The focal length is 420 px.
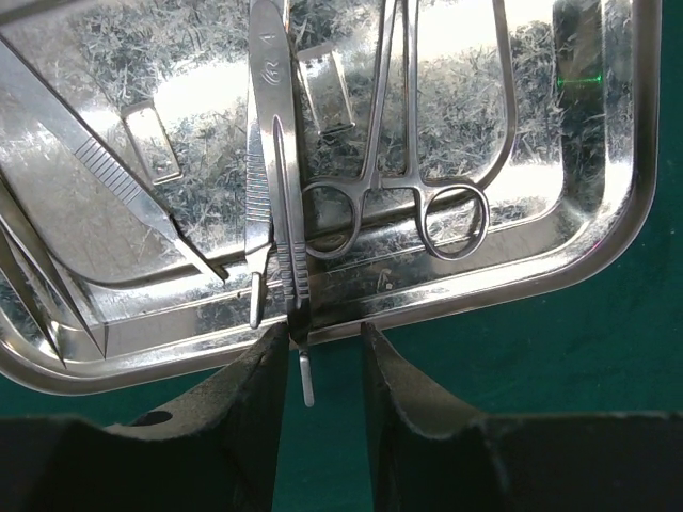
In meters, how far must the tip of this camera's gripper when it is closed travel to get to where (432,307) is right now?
0.042

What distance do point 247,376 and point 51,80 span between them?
0.119 meters

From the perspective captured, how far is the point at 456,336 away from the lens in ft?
0.536

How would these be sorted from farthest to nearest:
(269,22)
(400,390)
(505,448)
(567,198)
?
(567,198) > (269,22) > (400,390) > (505,448)

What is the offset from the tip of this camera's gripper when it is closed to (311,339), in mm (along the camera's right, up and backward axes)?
(-6, -7, -13)

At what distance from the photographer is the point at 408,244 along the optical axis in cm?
15.4

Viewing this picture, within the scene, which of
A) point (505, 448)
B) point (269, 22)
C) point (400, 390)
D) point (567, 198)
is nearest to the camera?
point (505, 448)

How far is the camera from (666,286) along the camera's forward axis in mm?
154

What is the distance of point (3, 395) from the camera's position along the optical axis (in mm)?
180

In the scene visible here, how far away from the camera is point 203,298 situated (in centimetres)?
16.1

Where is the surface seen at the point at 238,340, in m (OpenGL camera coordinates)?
(-0.043, -0.032, -0.162)

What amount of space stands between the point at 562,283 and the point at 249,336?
120mm

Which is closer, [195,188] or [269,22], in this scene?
[269,22]

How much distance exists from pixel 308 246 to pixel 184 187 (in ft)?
0.160

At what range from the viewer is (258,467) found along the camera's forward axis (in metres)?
0.089

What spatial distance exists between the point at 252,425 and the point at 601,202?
135 millimetres

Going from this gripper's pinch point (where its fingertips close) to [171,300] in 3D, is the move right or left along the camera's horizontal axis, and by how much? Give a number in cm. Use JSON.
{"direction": "left", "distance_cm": 6.1}

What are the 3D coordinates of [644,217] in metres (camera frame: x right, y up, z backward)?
(0.102, 0.015, -0.143)

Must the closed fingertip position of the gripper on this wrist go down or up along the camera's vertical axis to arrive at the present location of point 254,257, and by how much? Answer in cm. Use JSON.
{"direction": "up", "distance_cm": 2.5}

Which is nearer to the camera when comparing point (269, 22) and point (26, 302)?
point (269, 22)

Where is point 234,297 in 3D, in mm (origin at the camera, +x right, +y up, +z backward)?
(-44, -14, -160)

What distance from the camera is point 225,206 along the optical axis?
148mm

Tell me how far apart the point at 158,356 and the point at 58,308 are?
44 millimetres

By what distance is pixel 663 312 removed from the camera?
0.158m

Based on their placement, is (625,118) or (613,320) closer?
(625,118)

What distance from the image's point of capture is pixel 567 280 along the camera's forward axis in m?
0.153

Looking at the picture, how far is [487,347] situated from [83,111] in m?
0.169
